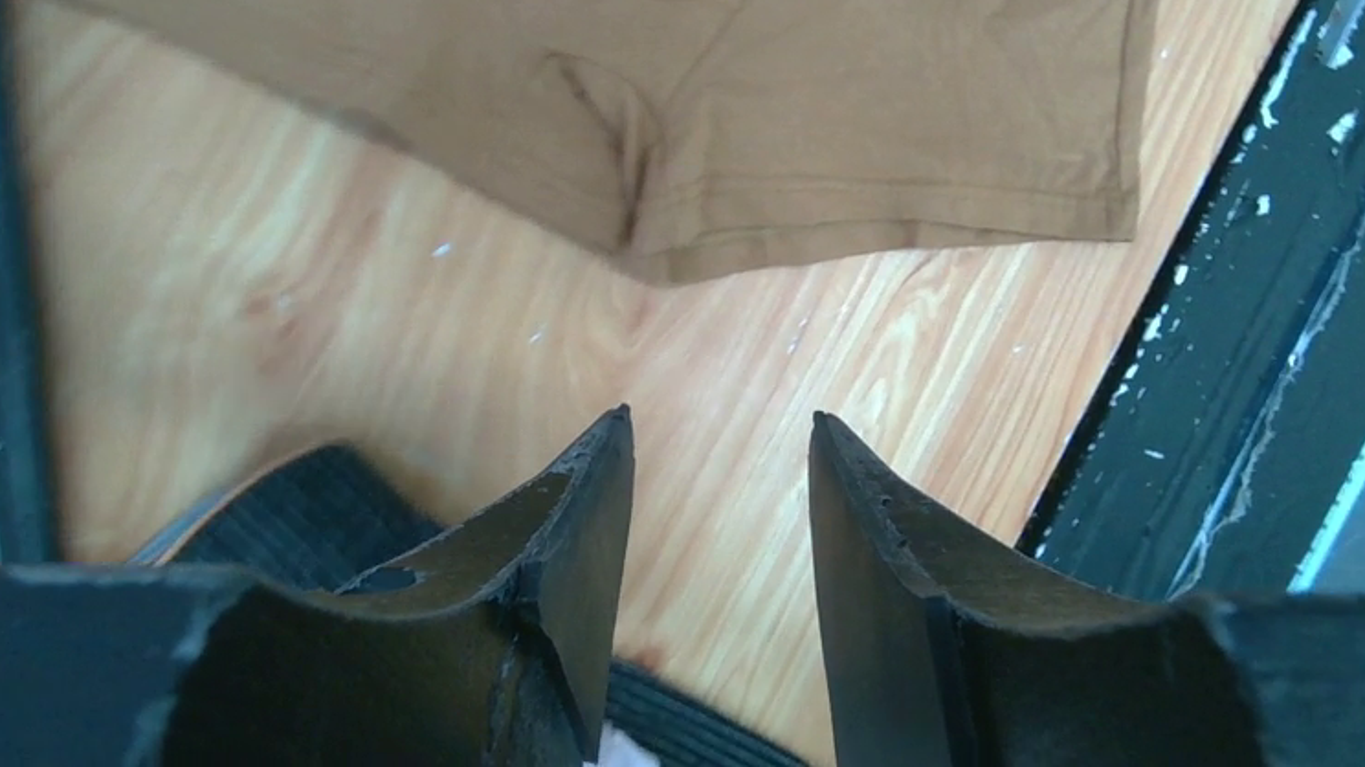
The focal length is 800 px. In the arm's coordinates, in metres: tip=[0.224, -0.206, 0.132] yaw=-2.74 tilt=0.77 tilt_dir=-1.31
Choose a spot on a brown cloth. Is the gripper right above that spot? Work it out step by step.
Brown cloth: pixel (754, 77)
Where the gripper would land: (671, 339)
Error right in the picture: about 0.027 m
Error up in the picture: about 0.086 m
Picture right, in the arm's axes = (cos(yaw), sin(yaw)) = (cos(-2.74), sin(-2.74)) = (-0.920, -0.391)
Picture up, in the arm's axes = (-sin(yaw), cos(yaw)) = (0.391, -0.920)
Move = error right * picture right + error up * picture up = 0.027 * (-0.920, -0.391) + 0.086 * (0.391, -0.920) = (0.009, -0.090) m
Target = tip + move = (0.224, -0.206) + (0.009, -0.090) = (0.233, -0.296) m
Length of the move = sqrt(0.009^2 + (-0.090)^2) = 0.090 m
Lined up (within 0.02 m)? 0.090 >= 0.02, so no
